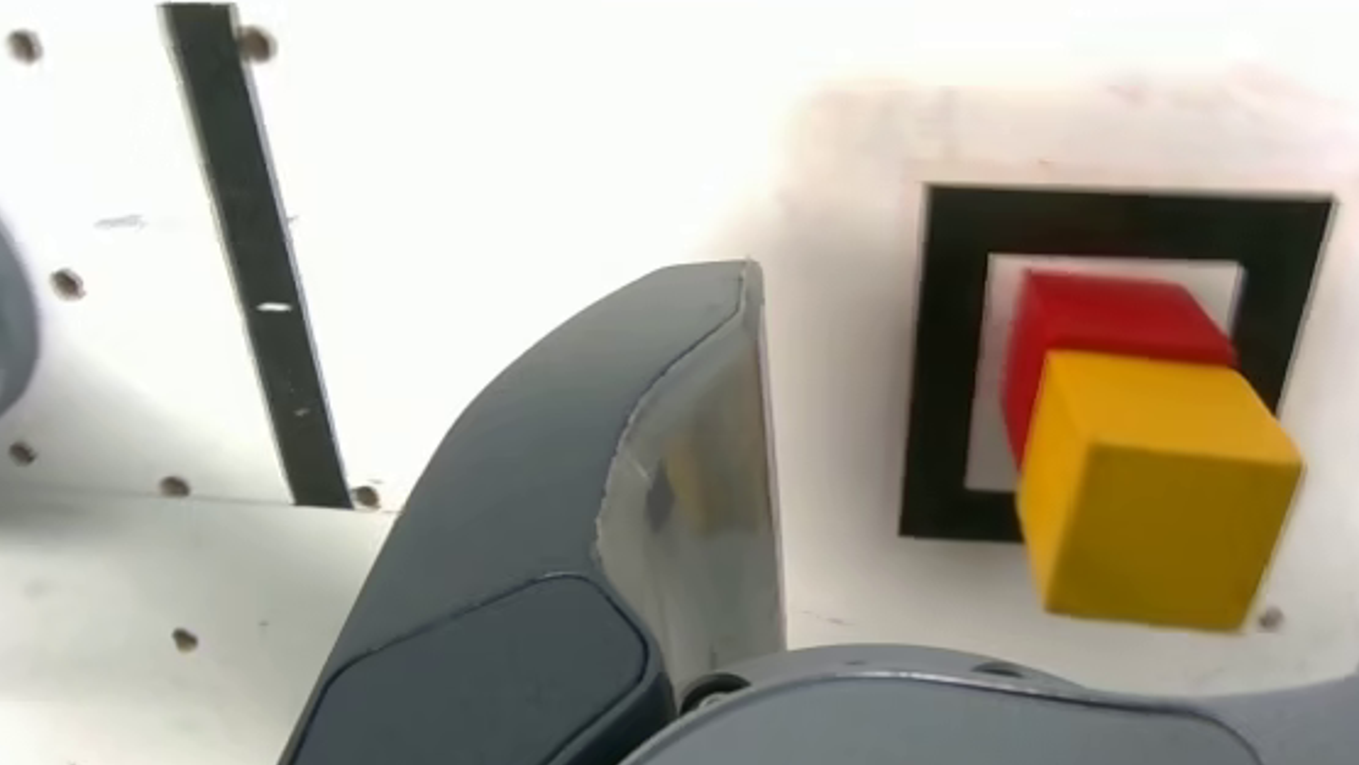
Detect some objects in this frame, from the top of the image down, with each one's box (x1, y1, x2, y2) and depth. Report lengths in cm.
1. red cube: [1005, 271, 1237, 467], 21.7 cm
2. yellow cube: [1017, 352, 1303, 631], 17.7 cm

